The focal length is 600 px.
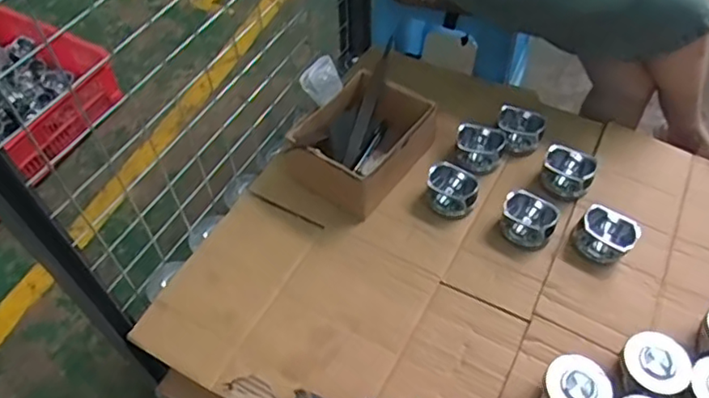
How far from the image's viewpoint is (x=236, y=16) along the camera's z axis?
158.6cm

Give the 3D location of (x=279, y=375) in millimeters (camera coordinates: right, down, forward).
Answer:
(-95, 224, 758)

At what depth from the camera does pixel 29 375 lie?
44.12 inches

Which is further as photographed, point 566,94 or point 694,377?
point 566,94

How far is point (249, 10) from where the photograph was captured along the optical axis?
1601 mm

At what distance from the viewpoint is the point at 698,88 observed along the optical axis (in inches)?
36.19

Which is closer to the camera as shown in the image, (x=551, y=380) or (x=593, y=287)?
(x=551, y=380)

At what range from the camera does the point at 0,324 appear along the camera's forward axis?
1172 mm

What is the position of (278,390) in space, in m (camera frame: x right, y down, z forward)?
(-0.094, 0.238, 0.744)

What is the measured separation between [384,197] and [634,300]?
37.0 centimetres

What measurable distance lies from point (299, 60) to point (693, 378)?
46.00 inches

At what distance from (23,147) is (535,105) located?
1.07 m

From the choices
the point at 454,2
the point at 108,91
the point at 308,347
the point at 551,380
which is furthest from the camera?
the point at 108,91

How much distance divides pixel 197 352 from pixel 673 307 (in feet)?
2.07

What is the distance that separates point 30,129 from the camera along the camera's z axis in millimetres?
1321

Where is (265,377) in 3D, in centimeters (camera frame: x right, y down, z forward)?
(-11.2, 22.5, 75.5)

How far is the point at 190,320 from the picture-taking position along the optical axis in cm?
79.9

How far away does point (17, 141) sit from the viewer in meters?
1.31

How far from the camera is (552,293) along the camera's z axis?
2.666ft

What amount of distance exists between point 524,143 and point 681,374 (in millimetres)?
394

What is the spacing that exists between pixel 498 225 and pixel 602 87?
1.179 feet

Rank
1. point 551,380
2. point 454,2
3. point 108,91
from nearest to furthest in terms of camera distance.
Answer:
point 551,380, point 454,2, point 108,91

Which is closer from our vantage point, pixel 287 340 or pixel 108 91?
pixel 287 340
